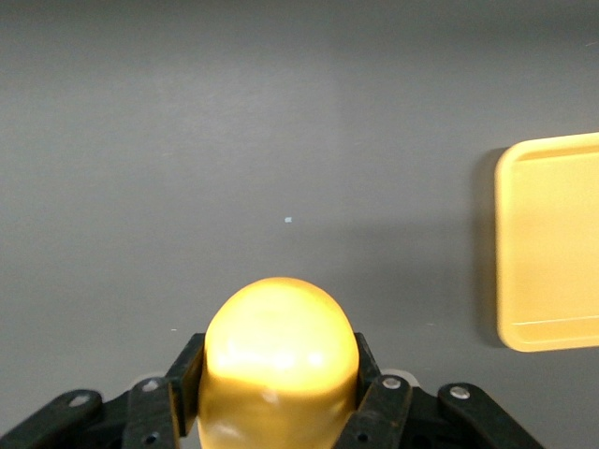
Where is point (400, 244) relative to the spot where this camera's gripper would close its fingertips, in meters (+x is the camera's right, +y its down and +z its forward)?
(0.134, -0.042, 0.297)

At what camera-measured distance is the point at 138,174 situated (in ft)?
1.482

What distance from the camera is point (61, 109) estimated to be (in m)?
0.439

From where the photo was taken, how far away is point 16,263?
0.476 m

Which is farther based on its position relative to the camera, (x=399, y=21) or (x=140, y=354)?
(x=140, y=354)

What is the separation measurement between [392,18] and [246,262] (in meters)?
0.340

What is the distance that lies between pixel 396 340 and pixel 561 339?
0.665 ft

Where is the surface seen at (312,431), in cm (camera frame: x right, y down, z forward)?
(0.3, 6.6, 11.7)

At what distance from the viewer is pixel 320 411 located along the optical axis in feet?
0.381

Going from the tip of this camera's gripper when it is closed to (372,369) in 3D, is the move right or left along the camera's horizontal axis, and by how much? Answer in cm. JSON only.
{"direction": "right", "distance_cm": 3.5}

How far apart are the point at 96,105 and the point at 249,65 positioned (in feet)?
0.631

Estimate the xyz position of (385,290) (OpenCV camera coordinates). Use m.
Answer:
(0.108, 0.081, 0.473)

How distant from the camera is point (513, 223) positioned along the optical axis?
1.469ft

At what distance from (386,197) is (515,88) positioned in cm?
19.6

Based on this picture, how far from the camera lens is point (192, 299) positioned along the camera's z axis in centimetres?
48.1

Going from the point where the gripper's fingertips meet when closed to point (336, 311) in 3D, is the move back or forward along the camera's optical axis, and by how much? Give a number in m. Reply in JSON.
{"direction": "back", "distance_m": 0.026}

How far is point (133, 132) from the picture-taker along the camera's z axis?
44.3 cm

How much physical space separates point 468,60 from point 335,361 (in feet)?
1.396

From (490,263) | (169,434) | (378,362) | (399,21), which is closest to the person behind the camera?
(169,434)

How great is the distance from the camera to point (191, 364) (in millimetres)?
136

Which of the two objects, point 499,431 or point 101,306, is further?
point 101,306

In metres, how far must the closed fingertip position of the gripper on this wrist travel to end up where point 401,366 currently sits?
0.380

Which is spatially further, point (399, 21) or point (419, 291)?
point (419, 291)

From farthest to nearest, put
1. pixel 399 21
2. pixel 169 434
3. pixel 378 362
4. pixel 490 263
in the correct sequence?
pixel 378 362 > pixel 490 263 > pixel 399 21 > pixel 169 434

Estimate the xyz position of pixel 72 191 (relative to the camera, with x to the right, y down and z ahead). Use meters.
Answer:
(-0.292, -0.047, 0.457)

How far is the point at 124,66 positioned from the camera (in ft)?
1.407

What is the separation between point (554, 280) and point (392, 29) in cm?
37.1
